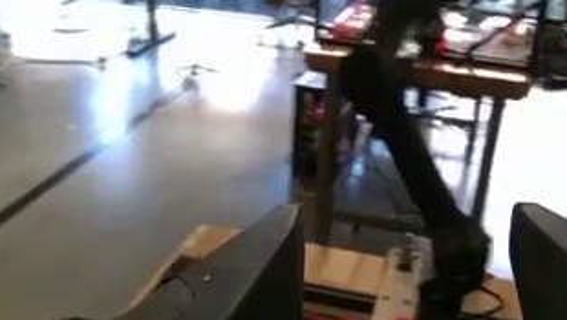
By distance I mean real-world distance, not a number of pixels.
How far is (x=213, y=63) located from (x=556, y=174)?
8.675 ft

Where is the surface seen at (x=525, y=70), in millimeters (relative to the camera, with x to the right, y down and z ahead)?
(820, -302, 1908)

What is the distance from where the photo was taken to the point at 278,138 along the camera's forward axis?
3426 millimetres

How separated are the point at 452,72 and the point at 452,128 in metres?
1.49

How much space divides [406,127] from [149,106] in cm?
323.5

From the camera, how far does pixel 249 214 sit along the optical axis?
8.778 ft

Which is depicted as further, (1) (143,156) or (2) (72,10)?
(2) (72,10)

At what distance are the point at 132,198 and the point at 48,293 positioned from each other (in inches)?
26.82

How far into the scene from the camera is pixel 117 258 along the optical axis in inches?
93.55

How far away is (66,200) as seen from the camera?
2.75 m

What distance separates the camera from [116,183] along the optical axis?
2898mm

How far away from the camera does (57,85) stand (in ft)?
13.26

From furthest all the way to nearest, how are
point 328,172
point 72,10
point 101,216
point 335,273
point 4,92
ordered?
point 72,10 → point 4,92 → point 101,216 → point 328,172 → point 335,273

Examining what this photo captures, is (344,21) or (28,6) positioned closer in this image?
(344,21)

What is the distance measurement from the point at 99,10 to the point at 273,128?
98.20 inches

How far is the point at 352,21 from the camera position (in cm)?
235.0

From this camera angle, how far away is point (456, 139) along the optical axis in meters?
3.20

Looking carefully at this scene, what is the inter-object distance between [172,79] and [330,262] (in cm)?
348.7

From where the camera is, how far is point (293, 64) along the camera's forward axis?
14.938 feet

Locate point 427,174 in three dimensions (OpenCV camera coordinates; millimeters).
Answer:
(170, 17, 686)

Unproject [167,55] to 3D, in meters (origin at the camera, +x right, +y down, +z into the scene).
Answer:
(-0.884, -0.814, 4.697)

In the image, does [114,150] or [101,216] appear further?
[114,150]

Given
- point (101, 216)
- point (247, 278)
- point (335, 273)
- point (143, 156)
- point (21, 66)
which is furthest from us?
point (21, 66)
